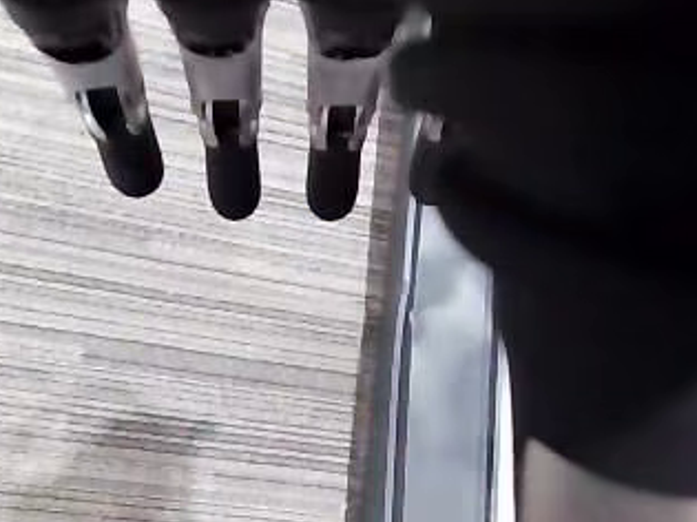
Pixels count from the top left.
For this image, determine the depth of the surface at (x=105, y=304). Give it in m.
0.603 meters

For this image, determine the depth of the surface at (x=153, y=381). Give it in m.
0.590 meters

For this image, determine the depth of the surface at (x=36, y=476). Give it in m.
0.533 meters

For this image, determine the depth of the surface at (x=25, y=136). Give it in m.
0.636 meters

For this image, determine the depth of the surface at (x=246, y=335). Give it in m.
0.630 meters

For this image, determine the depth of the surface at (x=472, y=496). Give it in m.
0.485 meters

